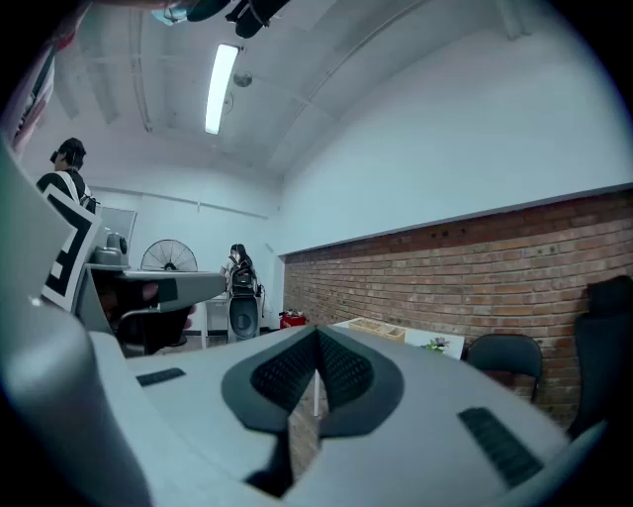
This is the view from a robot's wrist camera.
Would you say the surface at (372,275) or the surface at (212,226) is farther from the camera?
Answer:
The surface at (212,226).
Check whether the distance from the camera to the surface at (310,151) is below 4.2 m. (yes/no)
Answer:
Yes.
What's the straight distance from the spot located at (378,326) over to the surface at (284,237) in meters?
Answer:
Around 1.96 m.
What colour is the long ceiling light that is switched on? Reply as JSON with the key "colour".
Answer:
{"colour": "white"}
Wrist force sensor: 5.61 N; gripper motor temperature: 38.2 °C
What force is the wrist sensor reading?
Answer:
5.61 N
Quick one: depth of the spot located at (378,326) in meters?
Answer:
Around 0.75 m.
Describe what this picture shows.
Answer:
A wide-angle view past a pale gripper with dark ridged fingers shows a room with a brick and white wall, a standing fan, chairs, tables and a couple of people in the background.
